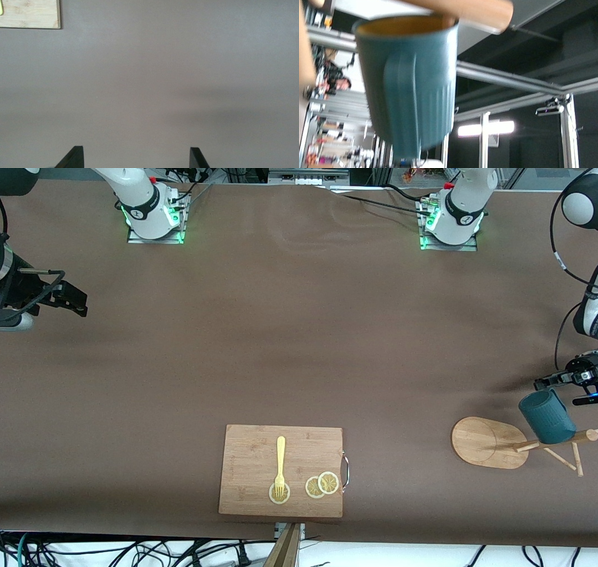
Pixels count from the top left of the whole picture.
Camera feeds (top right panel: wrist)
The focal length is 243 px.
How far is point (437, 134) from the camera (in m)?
0.198
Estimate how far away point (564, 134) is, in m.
1.058
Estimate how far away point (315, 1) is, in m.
0.214
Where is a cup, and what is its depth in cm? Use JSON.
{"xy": [410, 85], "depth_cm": 15.8}
